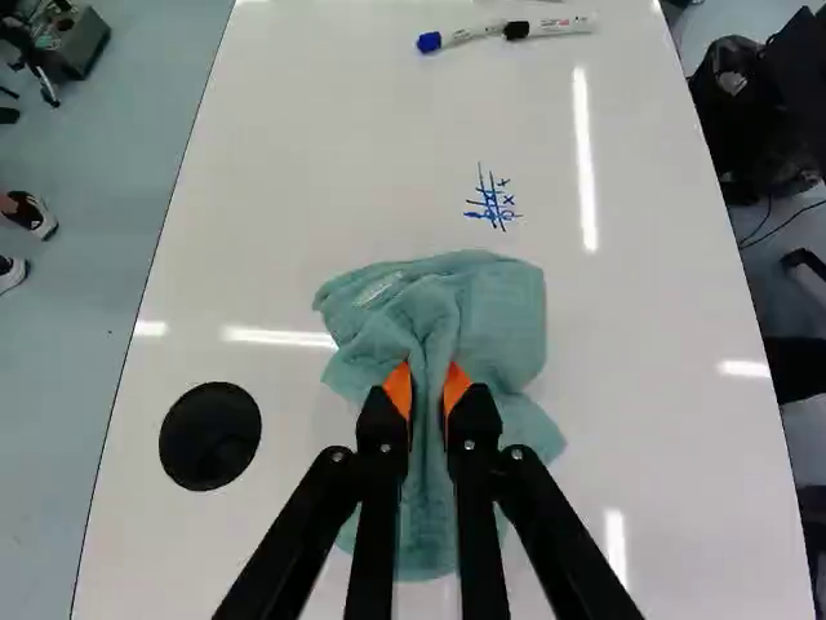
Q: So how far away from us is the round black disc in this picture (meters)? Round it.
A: The image puts the round black disc at a depth of 0.27 metres.
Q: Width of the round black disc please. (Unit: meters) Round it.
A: The real width of the round black disc is roughly 0.09 metres.
